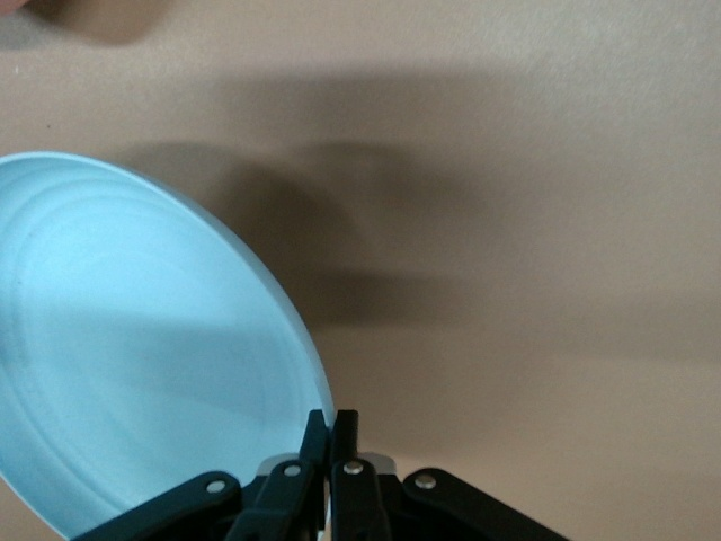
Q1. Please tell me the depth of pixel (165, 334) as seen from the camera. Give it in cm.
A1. About 18.8 cm.

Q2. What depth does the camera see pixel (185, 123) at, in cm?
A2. About 22.9 cm.

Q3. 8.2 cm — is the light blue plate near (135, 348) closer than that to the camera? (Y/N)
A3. N.

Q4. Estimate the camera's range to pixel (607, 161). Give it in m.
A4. About 0.192 m.

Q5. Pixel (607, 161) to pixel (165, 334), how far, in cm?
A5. About 20.9 cm.

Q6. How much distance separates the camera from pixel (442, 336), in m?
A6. About 0.245 m.

